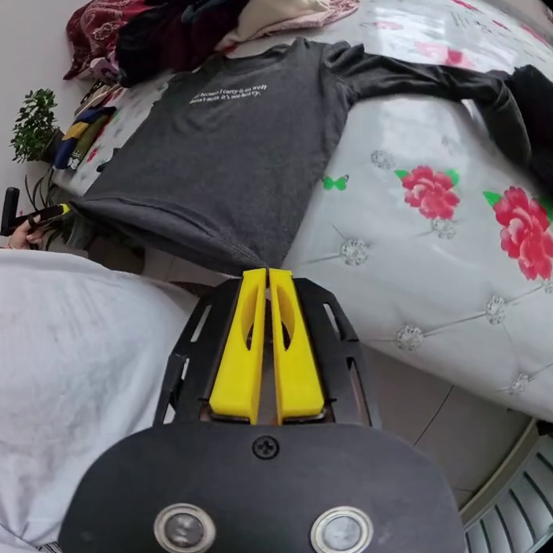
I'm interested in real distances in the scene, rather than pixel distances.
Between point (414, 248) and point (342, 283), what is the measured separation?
116 mm

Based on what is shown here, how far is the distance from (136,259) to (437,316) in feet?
6.370

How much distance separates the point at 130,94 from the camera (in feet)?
2.430

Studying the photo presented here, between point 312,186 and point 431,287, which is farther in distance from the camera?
point 312,186

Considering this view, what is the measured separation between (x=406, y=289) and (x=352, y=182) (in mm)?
179

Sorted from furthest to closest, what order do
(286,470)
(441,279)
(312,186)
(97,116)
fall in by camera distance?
(97,116), (312,186), (441,279), (286,470)

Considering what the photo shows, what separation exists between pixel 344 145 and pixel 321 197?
0.113 metres

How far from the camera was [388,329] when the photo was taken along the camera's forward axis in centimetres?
27.8

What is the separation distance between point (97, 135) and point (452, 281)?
4.785ft

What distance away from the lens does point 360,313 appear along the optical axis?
0.946 ft

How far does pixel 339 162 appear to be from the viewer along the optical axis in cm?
33.4

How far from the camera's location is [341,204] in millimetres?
319

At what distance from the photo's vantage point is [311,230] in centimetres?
32.5

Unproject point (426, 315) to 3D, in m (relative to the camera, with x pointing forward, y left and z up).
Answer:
(0.258, -0.203, -0.051)

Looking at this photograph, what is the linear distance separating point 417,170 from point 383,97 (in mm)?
184

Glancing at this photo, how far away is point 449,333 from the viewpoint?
24.3cm

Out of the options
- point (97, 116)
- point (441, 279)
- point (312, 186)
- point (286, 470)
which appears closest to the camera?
point (286, 470)

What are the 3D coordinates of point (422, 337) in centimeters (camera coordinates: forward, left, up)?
(26.0, -20.1, -8.3)

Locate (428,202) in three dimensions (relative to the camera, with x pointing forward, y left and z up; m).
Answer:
(0.280, -0.231, 0.110)

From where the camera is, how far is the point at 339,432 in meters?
0.047

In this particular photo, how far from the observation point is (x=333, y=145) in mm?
335

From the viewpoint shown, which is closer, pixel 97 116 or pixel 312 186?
pixel 312 186

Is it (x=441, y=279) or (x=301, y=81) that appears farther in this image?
(x=301, y=81)
